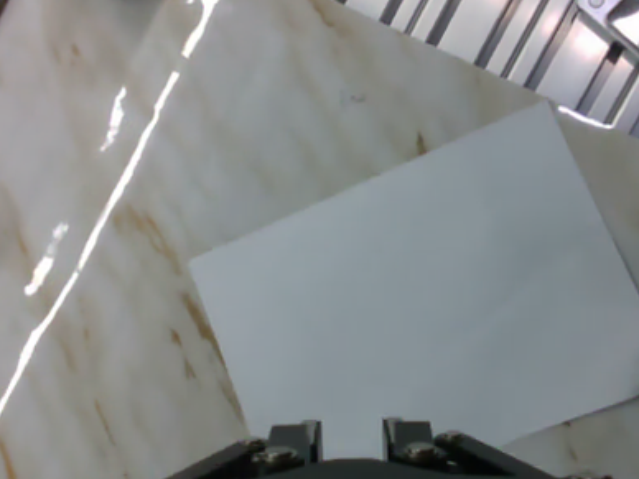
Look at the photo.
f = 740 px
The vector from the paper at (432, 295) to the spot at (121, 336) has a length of 25.1 centimetres.
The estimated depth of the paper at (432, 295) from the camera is 53.5 centimetres.
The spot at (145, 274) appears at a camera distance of 59.9 centimetres.
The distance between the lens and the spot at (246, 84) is 58.4 centimetres.
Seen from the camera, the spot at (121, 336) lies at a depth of 60.2 centimetres.
